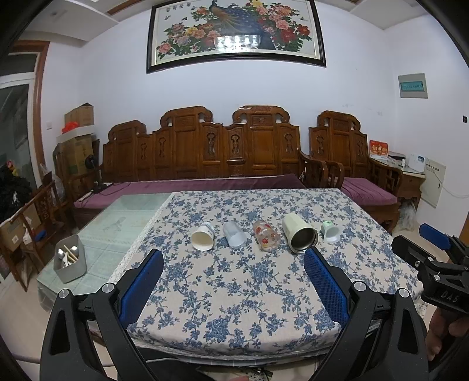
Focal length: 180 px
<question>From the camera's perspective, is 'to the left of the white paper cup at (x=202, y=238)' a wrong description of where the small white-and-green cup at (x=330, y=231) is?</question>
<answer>Yes.</answer>
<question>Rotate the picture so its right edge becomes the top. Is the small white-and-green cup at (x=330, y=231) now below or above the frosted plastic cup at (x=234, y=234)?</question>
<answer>Above.</answer>
